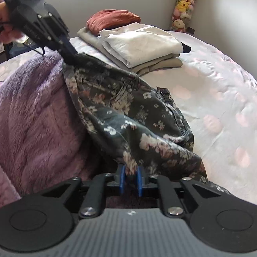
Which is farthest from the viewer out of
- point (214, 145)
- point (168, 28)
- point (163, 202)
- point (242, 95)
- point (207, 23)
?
point (168, 28)

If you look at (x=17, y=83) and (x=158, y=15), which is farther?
(x=158, y=15)

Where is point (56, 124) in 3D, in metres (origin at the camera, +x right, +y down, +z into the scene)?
(-0.109, -0.006, 0.206)

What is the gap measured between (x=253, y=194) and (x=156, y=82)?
1.608 ft

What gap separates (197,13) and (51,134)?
2.312 m

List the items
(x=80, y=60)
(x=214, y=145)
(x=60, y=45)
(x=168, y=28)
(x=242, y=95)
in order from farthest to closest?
(x=168, y=28)
(x=242, y=95)
(x=214, y=145)
(x=80, y=60)
(x=60, y=45)

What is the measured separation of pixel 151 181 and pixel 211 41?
2176mm

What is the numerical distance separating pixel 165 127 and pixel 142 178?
183 millimetres

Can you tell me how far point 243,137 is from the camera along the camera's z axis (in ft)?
1.336

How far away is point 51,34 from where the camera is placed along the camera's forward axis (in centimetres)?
16.0

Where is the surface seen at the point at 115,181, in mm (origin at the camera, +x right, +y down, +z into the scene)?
(-9, 35, 93)

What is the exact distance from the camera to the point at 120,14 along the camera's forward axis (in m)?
0.570

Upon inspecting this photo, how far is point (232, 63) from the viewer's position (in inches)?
32.95

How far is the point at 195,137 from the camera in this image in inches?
14.98

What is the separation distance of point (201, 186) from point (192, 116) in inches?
15.34

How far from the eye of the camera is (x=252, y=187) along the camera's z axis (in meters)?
0.297

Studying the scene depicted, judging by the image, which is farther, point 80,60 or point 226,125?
point 226,125

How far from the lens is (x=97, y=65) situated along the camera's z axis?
0.790ft

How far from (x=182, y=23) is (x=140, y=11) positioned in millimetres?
635

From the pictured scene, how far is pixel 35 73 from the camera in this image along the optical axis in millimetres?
207

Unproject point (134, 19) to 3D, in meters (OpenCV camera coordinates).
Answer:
(0.022, -0.533, 0.577)

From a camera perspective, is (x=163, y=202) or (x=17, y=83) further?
(x=17, y=83)

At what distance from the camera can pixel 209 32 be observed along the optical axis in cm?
148.0
